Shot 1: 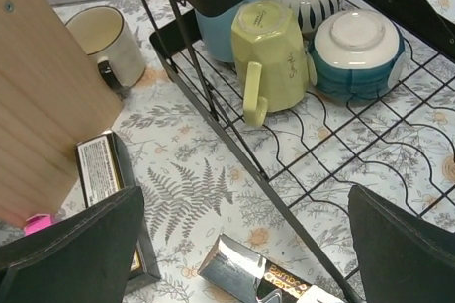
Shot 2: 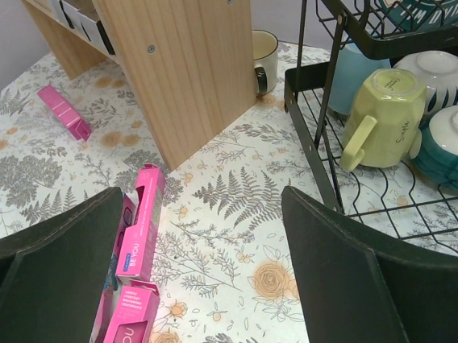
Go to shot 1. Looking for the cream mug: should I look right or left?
left

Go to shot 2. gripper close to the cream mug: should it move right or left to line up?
right

